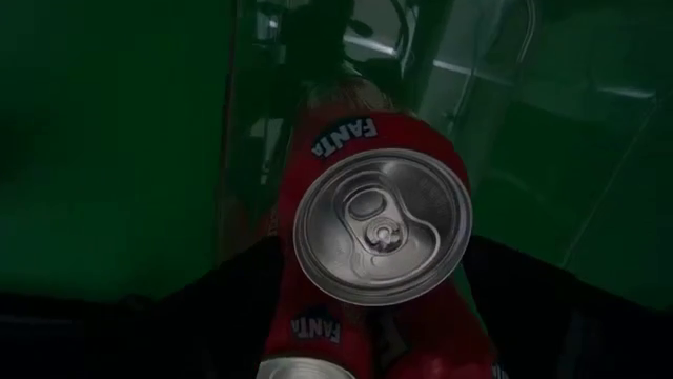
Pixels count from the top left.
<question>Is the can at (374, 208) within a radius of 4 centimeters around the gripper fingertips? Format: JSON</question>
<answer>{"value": true}</answer>
